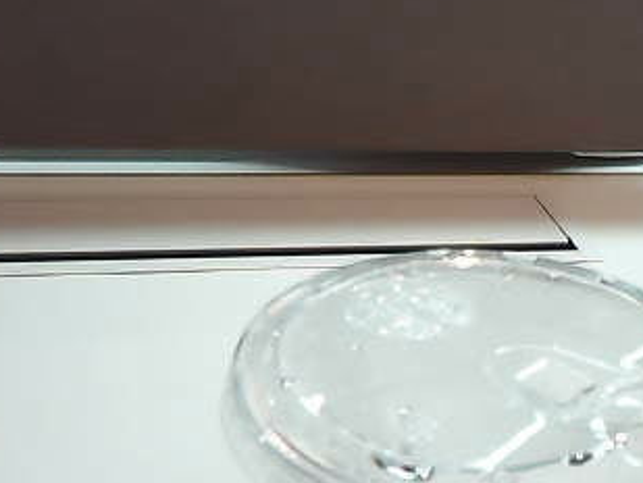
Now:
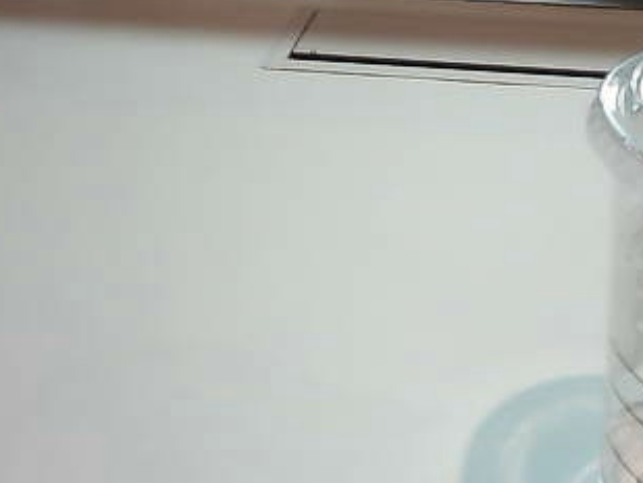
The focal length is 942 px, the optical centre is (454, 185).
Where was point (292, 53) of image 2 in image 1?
out of view
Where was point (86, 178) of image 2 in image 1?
out of view
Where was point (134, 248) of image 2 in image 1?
out of view
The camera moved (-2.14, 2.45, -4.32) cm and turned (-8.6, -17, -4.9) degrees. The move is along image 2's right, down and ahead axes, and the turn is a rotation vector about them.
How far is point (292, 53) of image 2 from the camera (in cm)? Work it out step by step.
In image 1: out of view, so can't triangulate
Estimated depth ≈ 63.1 cm
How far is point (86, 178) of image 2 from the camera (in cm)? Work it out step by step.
In image 1: out of view, so can't triangulate
Estimated depth ≈ 47.5 cm
